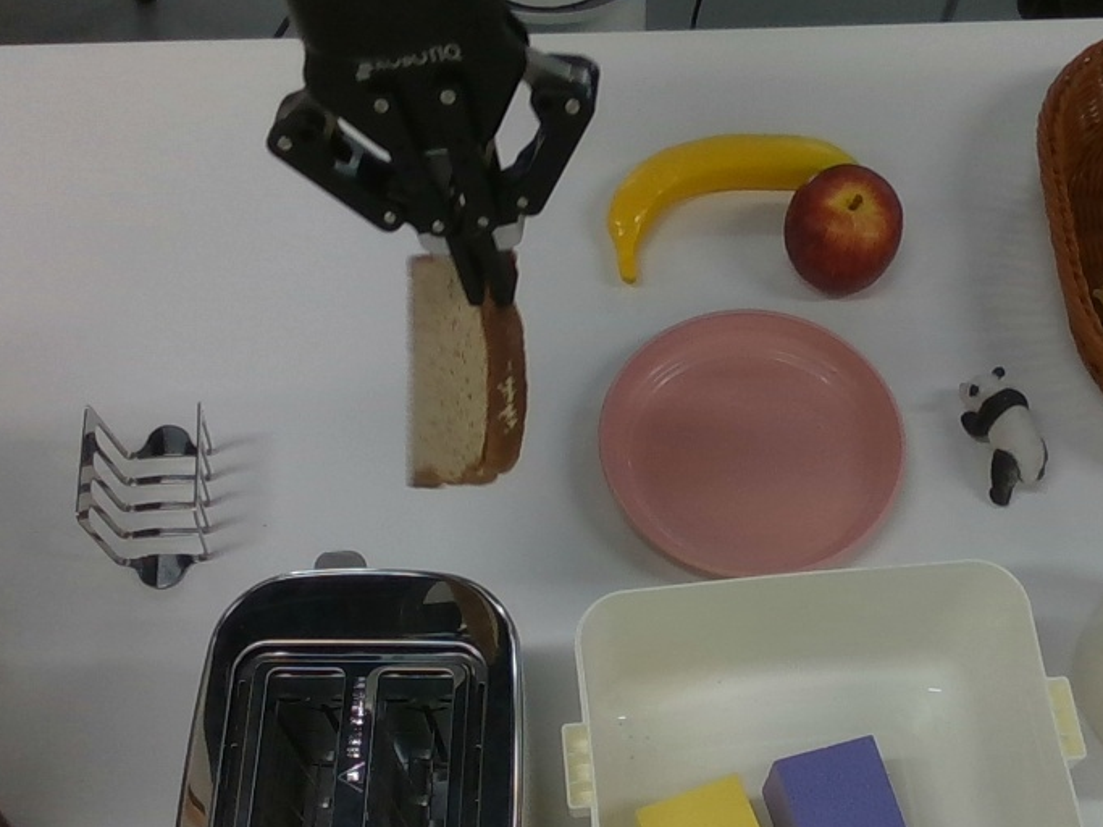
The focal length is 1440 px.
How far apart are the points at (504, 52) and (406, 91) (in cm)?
4.1
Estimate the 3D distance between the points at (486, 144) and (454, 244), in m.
0.04
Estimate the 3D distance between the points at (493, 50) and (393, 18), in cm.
4.5
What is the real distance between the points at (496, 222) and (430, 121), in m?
0.05
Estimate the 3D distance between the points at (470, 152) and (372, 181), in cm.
6.1
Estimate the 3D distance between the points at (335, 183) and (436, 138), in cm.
4.7
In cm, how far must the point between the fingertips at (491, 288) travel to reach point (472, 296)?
1.3
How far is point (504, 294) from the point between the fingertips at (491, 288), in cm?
1.4
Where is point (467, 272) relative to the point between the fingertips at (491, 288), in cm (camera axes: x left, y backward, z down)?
0.8, 1.9, -0.3
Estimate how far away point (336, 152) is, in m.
0.56
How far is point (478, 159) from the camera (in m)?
0.54
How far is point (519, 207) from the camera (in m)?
0.56
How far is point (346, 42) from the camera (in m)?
0.49
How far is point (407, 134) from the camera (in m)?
0.54
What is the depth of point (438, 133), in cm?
54.2
